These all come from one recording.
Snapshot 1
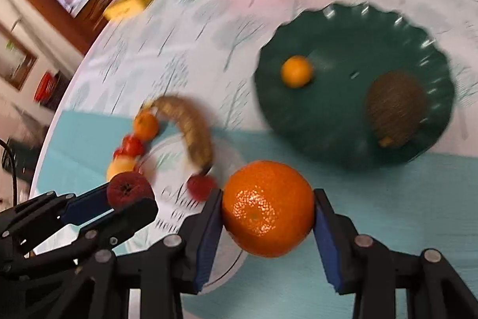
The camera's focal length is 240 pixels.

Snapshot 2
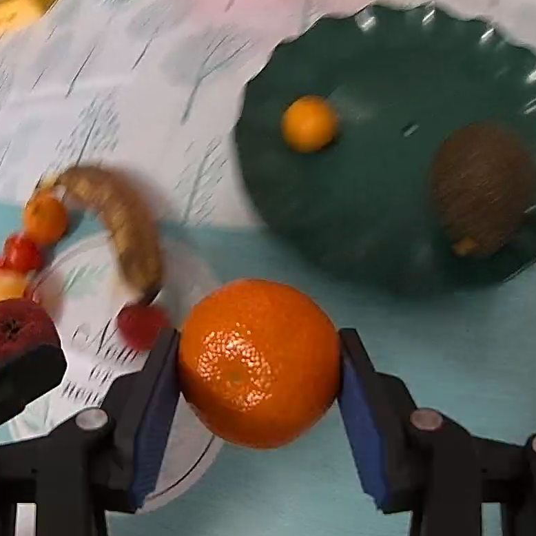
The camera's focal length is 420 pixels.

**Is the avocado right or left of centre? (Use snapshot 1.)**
right

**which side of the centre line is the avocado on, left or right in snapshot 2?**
right

